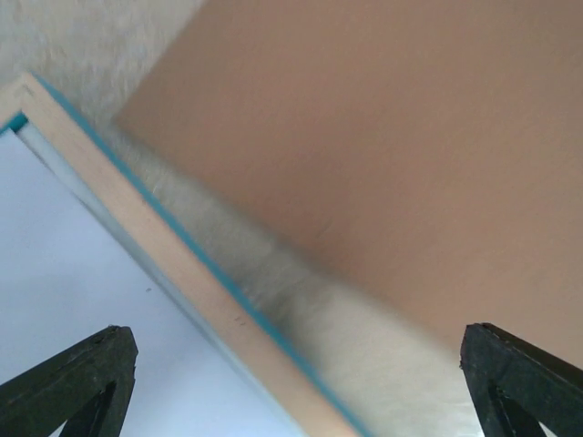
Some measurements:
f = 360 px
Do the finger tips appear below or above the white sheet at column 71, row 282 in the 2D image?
below
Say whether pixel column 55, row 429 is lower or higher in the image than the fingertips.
lower
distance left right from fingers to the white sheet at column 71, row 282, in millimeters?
left by 106 mm
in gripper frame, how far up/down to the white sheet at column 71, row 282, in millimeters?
down by 27 mm
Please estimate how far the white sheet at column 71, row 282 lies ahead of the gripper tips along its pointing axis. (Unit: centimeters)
roughly 6.4 cm
